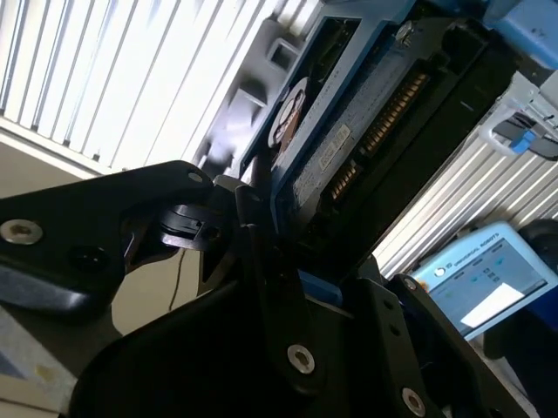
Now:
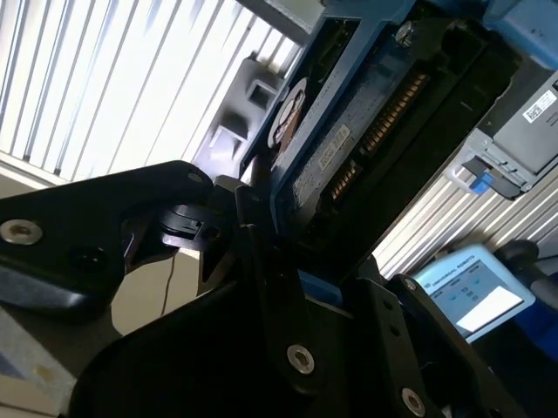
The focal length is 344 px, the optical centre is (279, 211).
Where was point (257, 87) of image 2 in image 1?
[279, 47]
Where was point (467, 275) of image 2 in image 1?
[490, 255]
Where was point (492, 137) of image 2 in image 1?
[539, 86]
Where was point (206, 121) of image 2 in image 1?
[222, 89]
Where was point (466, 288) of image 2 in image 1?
[487, 269]
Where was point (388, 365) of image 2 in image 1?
on the gripper
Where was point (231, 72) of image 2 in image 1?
[251, 34]
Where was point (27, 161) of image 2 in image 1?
[35, 131]
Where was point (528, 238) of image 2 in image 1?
[553, 217]
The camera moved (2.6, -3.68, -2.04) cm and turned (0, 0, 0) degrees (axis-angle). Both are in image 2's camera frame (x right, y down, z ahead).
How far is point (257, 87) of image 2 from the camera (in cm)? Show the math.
In image 1: (279, 47)
Lens distortion: small
With the camera's turn undone = (279, 47) rotated by (0, 0, 0) degrees = (279, 47)
Disparity in y = 47 − 87 = -40 px
Pixels from centre = 47 − 211 = -164 px
Depth = (focal length × move down − pixels from centre × move ahead) / disparity = (344 × (-3.68) − (-164) × (-2.04)) / (-40) = (-1265.92 − 334.56) / (-40) = -1600.48 / (-40) = 40.0 cm
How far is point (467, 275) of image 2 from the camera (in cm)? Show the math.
In image 1: (490, 255)
Lens distortion: small
With the camera's turn undone = (490, 255) rotated by (0, 0, 0) degrees = (490, 255)
Disparity in x = 490 − 467 = 23 px
Pixels from centre = 490 − 279 = 211 px
Depth = (focal length × move right − pixels from centre × move ahead) / disparity = (344 × 2.6 − 211 × (-2.04)) / 23 = (894.4 − (-430.44)) / 23 = 1324.84 / 23 = 57.6 cm
